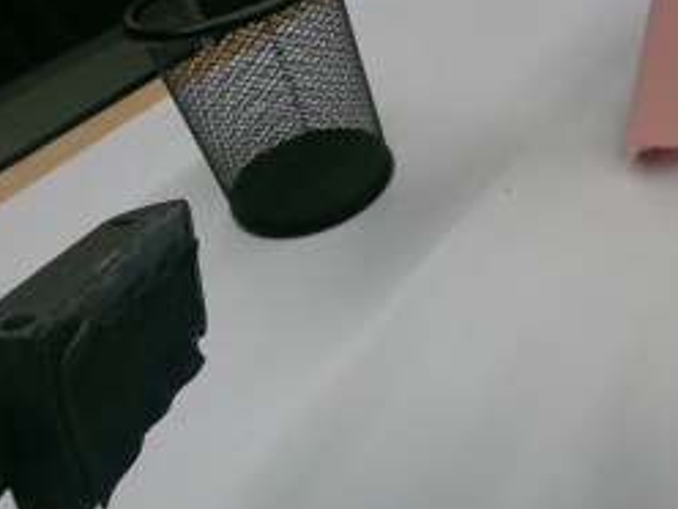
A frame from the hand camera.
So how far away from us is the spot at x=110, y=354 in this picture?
Approx. 3.0 in
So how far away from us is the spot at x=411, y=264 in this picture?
Approx. 9.1 in
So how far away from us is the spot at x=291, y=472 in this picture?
Approx. 7.1 in
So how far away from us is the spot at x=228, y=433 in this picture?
Approx. 7.8 in
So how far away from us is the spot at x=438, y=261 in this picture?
Approx. 9.0 in
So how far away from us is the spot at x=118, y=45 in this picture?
Approx. 70.3 in
